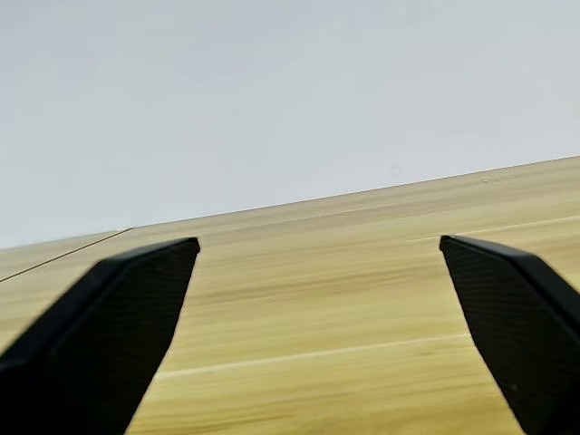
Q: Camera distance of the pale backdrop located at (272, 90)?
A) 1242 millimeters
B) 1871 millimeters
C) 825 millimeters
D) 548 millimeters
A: D
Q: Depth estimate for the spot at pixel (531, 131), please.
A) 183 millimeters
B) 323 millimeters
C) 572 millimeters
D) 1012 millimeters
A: C
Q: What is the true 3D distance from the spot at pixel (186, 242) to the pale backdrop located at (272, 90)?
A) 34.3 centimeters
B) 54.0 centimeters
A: B
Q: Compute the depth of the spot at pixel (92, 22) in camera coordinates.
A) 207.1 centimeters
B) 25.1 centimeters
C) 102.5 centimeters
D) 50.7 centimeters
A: D
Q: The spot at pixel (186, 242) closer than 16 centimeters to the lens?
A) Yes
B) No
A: A
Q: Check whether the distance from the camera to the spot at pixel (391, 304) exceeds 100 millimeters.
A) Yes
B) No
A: A
